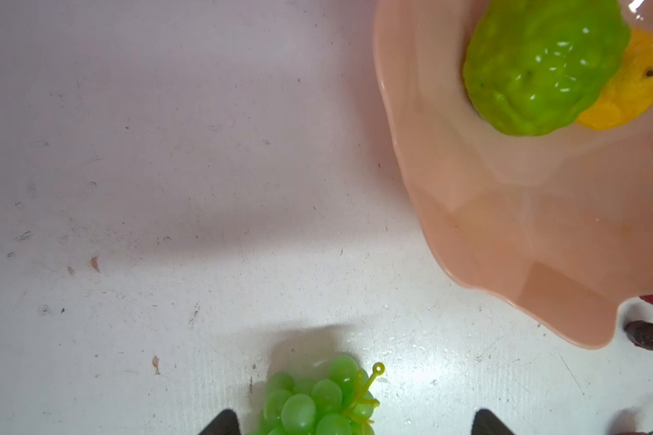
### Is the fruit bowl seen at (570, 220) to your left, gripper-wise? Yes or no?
No.

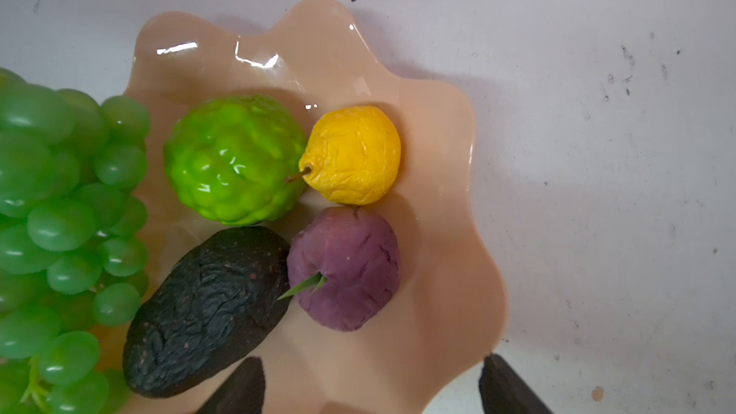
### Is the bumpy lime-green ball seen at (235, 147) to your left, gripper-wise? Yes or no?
Yes.

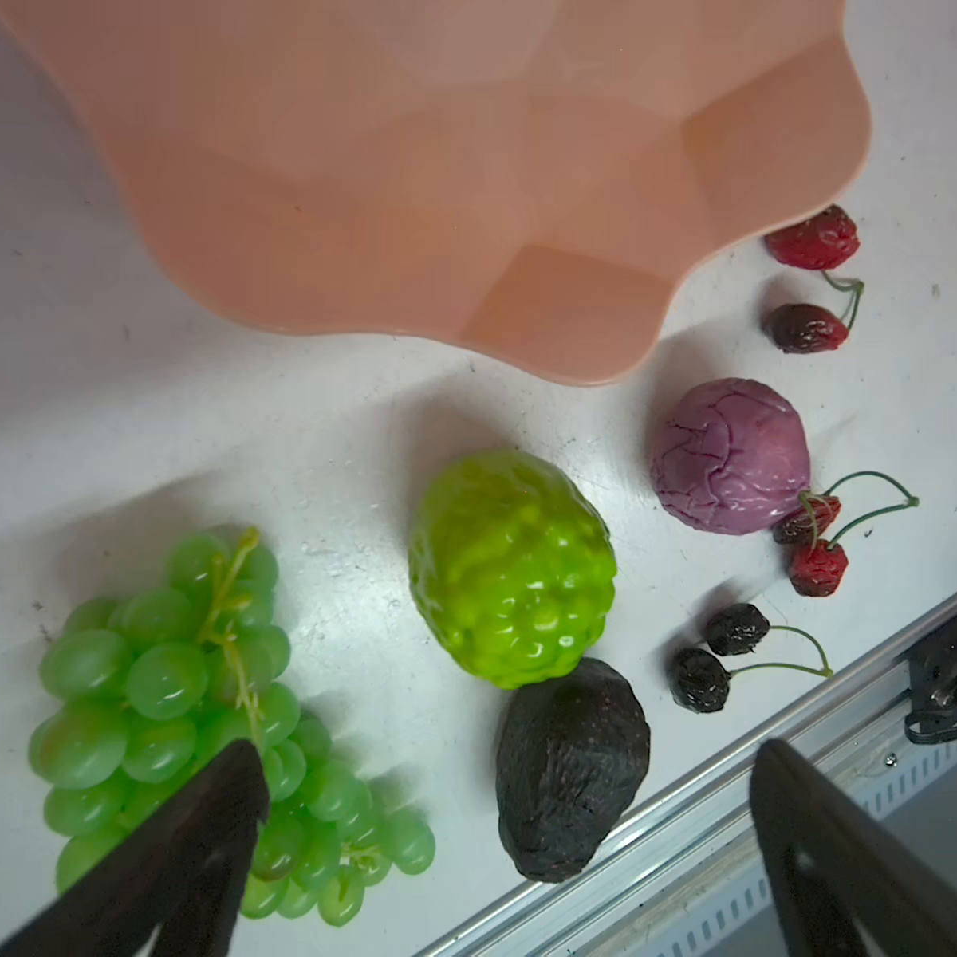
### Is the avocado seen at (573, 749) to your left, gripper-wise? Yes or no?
No.

